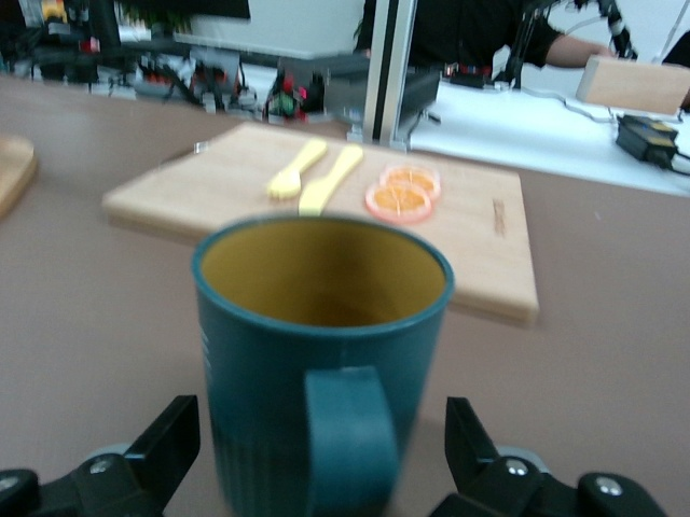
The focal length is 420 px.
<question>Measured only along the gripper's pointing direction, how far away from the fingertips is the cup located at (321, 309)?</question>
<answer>Estimated 1.0 cm.</answer>
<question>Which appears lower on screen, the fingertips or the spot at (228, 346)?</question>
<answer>In the image, the fingertips appear lower than the spot at (228, 346).</answer>
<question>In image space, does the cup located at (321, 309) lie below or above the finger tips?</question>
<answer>The cup located at (321, 309) appears above the finger tips in the photo.</answer>
